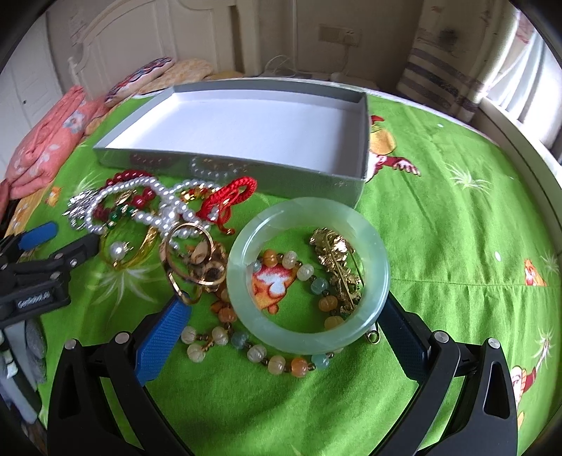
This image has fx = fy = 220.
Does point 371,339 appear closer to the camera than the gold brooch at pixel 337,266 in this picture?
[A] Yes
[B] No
A
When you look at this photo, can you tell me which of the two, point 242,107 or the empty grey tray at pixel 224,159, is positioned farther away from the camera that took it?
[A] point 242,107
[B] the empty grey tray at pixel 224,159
A
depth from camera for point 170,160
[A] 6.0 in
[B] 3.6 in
A
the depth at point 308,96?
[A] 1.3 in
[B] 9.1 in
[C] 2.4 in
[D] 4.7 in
B
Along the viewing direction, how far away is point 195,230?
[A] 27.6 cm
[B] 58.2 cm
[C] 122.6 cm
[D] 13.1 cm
D
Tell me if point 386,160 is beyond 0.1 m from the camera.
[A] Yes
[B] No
A
